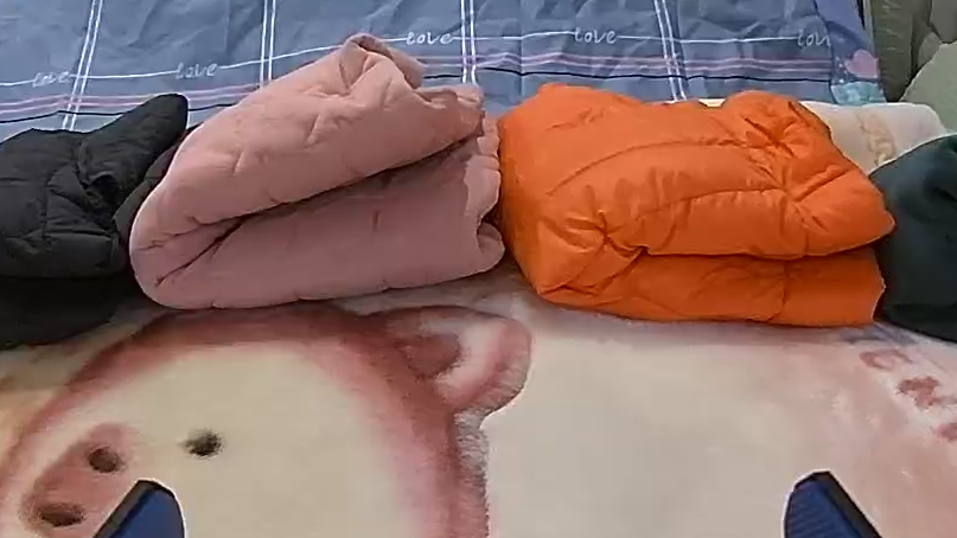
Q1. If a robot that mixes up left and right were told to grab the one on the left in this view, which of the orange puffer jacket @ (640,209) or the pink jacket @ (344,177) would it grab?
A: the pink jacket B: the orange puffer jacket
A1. B

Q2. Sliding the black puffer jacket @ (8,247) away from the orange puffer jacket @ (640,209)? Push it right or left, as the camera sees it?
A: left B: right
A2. A

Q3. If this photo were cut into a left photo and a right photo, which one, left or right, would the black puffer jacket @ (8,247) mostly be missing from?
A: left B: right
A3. B

